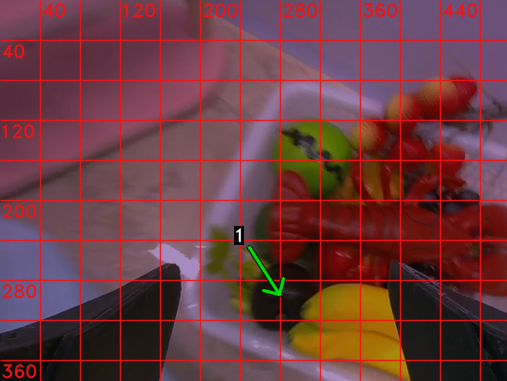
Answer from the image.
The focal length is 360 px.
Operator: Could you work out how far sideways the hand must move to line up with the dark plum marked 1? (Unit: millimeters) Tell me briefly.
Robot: About 4 millimeters to the left.
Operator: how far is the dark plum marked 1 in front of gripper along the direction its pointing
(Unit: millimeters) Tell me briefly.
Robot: 66 millimeters forward.
